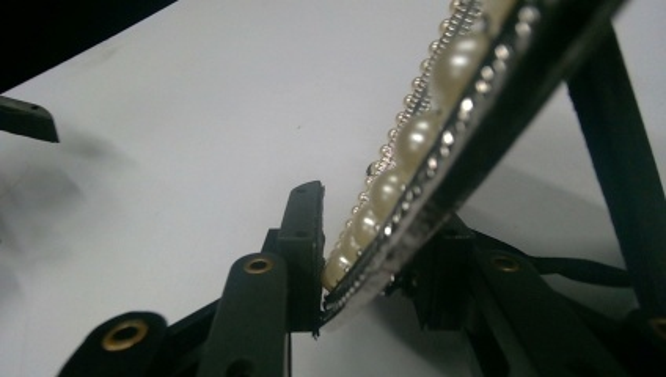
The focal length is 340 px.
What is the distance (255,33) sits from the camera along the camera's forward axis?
32.5 centimetres

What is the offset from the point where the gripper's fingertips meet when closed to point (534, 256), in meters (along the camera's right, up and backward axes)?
(0.074, -0.022, -0.026)

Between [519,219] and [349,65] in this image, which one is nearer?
[519,219]

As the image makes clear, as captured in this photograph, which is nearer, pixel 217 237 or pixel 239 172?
pixel 217 237

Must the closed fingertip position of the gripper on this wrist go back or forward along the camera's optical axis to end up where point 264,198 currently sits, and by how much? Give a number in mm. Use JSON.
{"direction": "forward", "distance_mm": 76}

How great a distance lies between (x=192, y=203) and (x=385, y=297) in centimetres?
12.3

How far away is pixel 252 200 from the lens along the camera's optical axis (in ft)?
0.621

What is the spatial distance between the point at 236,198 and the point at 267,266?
5.09 inches

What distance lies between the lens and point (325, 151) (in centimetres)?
20.3

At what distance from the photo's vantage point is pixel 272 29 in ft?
1.065

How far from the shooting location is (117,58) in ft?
1.145

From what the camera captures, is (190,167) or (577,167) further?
(190,167)

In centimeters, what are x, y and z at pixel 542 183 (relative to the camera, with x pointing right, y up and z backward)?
(9.9, 0.2, -16.0)

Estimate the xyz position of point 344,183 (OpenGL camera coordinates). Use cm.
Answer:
(0.7, 0.3, -18.5)

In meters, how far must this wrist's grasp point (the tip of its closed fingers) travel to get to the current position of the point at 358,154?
0.087

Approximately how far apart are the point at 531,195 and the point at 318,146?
0.116 m

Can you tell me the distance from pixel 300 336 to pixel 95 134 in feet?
0.780

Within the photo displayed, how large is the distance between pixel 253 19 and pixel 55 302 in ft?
0.971

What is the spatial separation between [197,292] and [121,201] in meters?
0.093

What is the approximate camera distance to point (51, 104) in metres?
0.310

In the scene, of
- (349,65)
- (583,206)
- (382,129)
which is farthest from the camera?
(349,65)

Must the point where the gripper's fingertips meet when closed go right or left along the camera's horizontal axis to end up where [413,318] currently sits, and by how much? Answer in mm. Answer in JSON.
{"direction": "right", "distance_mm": 23}

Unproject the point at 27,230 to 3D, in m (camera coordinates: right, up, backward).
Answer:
(-0.188, -0.026, -0.209)

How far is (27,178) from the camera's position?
244 mm

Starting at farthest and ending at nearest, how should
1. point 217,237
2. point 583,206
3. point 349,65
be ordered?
point 349,65 → point 217,237 → point 583,206

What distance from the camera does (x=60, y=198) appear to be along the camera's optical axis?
22.3 cm

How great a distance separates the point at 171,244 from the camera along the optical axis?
180 millimetres
